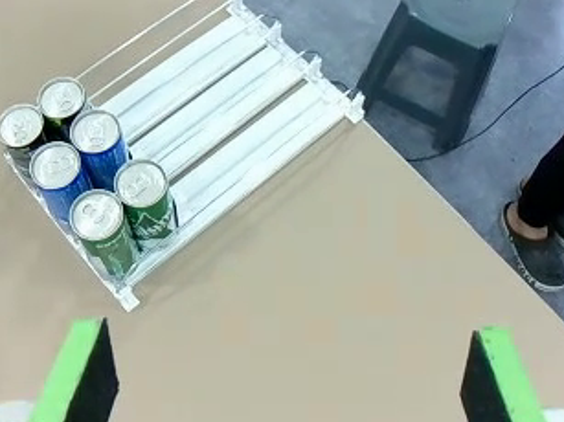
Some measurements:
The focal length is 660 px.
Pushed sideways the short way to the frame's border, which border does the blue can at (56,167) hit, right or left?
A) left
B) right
A)
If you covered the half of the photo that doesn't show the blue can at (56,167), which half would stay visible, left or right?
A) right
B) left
B)
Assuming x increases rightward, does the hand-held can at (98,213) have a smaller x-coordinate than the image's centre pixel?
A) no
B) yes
B)
